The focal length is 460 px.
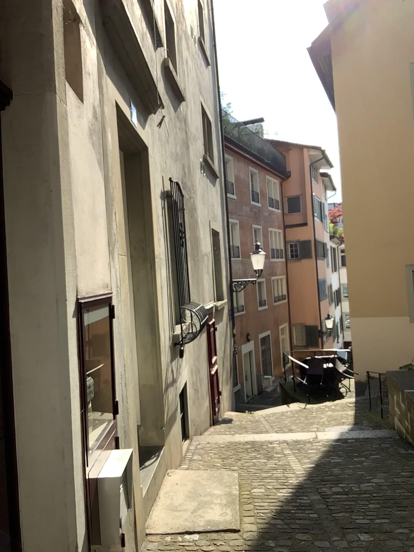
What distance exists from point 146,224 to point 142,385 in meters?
1.52

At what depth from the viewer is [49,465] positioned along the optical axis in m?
1.77

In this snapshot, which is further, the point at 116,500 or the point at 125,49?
the point at 125,49

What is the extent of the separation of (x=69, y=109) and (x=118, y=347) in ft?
4.43

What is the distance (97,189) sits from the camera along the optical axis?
234 centimetres

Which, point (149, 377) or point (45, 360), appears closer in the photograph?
point (45, 360)

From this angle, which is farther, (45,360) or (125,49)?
(125,49)

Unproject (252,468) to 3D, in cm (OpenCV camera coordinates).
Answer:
(42, 183, 437)

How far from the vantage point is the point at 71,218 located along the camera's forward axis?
1.87 m

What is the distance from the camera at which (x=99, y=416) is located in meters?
2.54

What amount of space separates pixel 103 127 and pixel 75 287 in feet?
3.49

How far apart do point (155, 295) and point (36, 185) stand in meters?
2.63

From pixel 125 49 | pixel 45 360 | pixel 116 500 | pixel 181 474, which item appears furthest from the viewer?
pixel 181 474

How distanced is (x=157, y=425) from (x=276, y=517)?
1.41m

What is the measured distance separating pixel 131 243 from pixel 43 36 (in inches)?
104

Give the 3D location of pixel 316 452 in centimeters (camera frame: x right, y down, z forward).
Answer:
(114, 186, 482)

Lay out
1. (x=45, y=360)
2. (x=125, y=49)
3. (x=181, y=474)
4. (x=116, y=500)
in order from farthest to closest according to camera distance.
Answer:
(x=181, y=474) > (x=125, y=49) > (x=116, y=500) > (x=45, y=360)

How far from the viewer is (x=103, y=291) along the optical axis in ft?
7.83

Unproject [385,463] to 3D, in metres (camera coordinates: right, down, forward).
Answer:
(1.70, 1.80, 4.40)

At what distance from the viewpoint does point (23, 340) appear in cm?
177

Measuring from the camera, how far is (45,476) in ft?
5.80

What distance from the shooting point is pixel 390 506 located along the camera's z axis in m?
3.44

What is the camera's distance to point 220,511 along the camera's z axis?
3348 millimetres
